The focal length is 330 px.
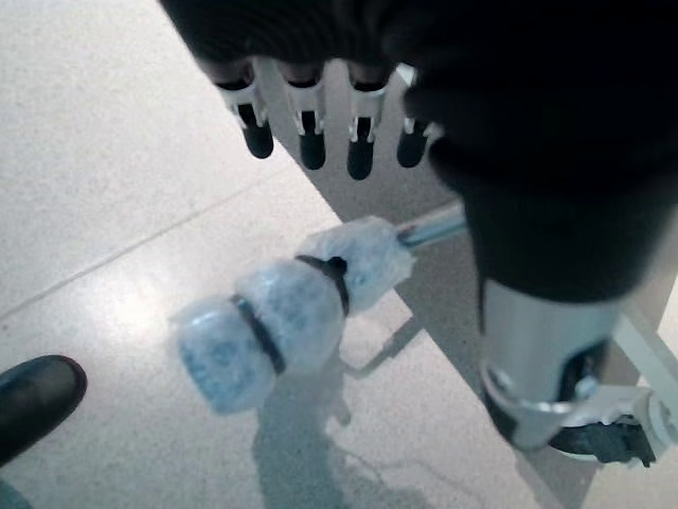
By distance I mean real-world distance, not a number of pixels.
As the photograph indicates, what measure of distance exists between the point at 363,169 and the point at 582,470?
0.577 m

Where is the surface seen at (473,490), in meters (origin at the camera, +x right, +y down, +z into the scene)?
(0.167, 0.289, 0.435)

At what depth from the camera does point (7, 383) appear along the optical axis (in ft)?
1.012

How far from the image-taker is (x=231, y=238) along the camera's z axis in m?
0.449

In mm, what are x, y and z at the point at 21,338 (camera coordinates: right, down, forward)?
(-341, 71, 345)

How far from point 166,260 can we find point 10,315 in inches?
6.32

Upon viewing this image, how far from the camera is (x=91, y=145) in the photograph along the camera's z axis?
0.430m

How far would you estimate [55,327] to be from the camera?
0.358 m

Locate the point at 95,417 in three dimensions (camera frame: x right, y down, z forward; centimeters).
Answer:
(-26.1, 15.2, 34.3)

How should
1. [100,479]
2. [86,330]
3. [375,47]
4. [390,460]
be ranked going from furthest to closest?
[390,460] → [86,330] → [100,479] → [375,47]

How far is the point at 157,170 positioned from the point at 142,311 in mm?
193

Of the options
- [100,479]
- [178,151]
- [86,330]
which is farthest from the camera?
[178,151]

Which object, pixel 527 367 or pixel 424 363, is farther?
pixel 424 363

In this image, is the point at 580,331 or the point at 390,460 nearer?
the point at 580,331

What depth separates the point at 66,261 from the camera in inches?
15.00

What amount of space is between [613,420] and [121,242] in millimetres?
640

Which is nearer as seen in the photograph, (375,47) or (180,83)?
(375,47)

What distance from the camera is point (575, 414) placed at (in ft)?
1.436

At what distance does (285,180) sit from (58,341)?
33.9cm

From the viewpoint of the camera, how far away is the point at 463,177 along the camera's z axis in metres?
0.068

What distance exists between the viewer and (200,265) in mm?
425

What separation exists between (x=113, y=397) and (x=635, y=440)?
1.938 ft

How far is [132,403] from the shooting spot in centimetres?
35.7
